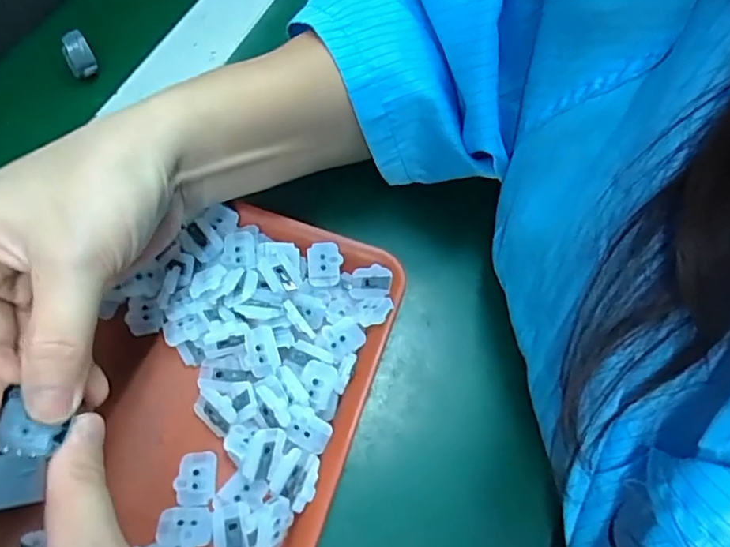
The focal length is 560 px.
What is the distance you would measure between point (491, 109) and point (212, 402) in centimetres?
18.1

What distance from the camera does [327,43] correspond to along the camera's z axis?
0.845ft

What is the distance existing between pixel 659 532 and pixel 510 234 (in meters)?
0.14

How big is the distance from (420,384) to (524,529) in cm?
8.4

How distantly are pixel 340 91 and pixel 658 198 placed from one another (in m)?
0.14

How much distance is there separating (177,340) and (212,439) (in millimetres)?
48

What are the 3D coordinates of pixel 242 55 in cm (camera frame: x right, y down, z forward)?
(-8.8, -15.5, 39.2)

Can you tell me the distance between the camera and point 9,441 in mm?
167

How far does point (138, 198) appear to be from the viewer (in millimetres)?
186

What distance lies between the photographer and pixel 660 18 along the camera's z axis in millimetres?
210

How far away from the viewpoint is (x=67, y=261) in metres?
0.17

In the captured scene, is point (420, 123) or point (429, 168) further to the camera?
point (429, 168)

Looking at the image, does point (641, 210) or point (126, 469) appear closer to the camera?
point (641, 210)

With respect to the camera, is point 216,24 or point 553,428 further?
point 216,24

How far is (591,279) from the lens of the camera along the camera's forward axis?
210mm

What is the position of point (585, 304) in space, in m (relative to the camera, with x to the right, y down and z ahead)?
(0.081, 0.011, 0.214)

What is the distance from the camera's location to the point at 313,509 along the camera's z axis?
222 mm

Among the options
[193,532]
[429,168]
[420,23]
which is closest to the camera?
[193,532]

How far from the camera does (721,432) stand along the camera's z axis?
17.3 centimetres

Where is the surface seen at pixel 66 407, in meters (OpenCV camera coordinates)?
(-0.097, 0.043, 0.176)

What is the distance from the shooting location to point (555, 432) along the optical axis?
24.0 cm

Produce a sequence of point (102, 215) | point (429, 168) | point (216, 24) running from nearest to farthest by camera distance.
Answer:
point (102, 215) → point (429, 168) → point (216, 24)
